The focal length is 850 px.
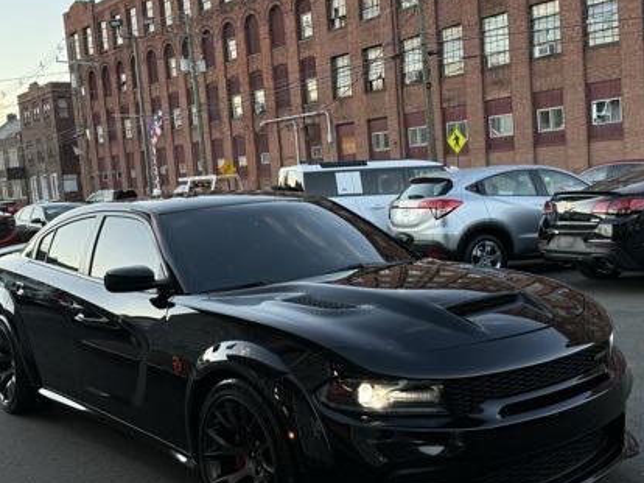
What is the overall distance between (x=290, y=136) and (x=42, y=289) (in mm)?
45483

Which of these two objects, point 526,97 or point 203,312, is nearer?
point 203,312

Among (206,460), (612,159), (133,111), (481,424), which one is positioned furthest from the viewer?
(133,111)

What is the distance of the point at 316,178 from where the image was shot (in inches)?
579

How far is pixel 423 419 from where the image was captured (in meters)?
3.21

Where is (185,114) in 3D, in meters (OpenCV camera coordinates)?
(-9.55, -8.90, 59.64)

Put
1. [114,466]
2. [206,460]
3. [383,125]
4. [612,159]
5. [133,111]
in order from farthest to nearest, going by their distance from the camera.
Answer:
[133,111] > [383,125] > [612,159] > [114,466] > [206,460]

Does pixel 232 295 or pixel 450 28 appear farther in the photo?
pixel 450 28

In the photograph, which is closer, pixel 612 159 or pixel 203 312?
pixel 203 312

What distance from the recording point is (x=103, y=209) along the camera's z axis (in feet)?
17.6

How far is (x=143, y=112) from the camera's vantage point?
6367 centimetres

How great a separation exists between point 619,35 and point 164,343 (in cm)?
3372

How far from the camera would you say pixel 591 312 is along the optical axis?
4.01 meters

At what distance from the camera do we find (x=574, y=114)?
36.0 m

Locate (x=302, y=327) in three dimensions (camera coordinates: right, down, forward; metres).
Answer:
(-0.08, 0.36, 3.54)

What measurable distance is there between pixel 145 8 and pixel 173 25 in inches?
191

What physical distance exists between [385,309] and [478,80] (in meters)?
37.0

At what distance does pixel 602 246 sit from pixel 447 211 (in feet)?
8.74

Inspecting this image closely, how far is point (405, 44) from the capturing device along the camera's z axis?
42388 millimetres

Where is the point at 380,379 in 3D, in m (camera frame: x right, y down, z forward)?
(0.22, 0.53, 3.26)

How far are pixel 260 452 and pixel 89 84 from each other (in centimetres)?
7326

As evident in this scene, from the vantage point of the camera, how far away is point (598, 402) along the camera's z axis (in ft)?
11.8

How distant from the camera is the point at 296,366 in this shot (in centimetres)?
343
